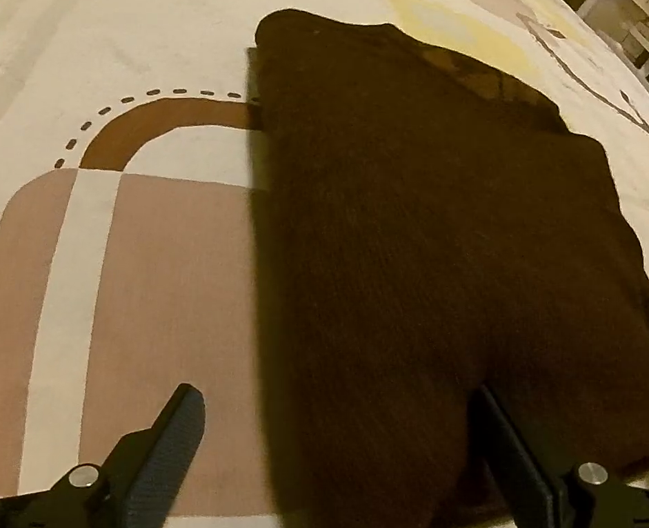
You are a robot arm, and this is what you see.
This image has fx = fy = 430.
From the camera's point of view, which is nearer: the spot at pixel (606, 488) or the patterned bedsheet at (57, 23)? The spot at pixel (606, 488).
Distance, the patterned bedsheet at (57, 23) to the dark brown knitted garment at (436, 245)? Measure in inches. Around 9.6 inches.
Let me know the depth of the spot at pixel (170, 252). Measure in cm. Around 13.8 centimeters.
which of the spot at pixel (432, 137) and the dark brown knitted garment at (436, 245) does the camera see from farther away The spot at pixel (432, 137).
